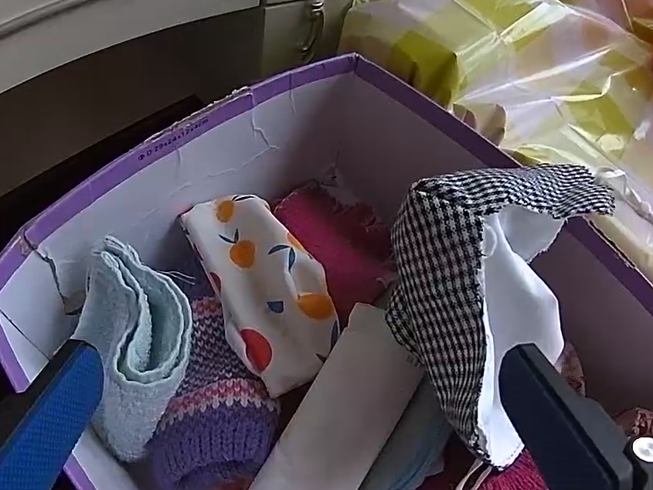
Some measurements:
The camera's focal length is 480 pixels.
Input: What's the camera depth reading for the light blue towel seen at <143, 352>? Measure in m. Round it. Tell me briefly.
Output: The light blue towel seen at <143, 352> sits about 0.19 m away.
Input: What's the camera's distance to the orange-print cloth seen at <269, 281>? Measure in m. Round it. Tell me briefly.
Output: Around 0.22 m.
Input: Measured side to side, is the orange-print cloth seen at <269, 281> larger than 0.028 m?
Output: Yes
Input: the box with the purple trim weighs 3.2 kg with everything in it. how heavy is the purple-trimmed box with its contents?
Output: 3.2 kg
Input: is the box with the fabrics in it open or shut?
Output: open at the top
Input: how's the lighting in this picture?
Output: fairly dim indoor light
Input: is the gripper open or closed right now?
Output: the gripper is open, with its two fingers spread wide apart.
